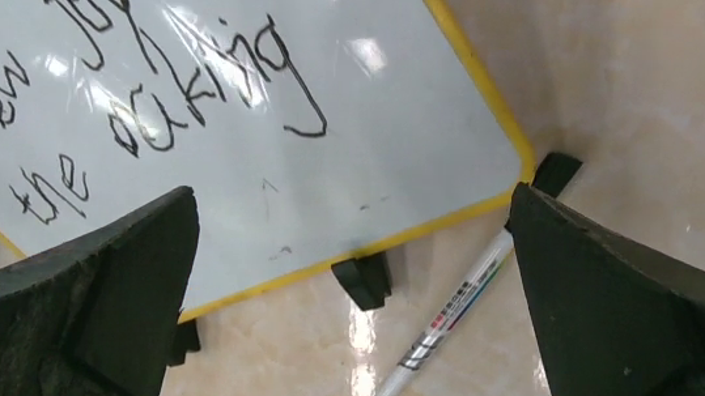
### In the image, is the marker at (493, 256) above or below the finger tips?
below

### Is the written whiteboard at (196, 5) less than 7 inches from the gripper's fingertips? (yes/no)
yes

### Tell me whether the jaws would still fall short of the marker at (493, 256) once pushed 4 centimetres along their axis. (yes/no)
no

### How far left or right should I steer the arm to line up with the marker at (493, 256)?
right: 62 millimetres

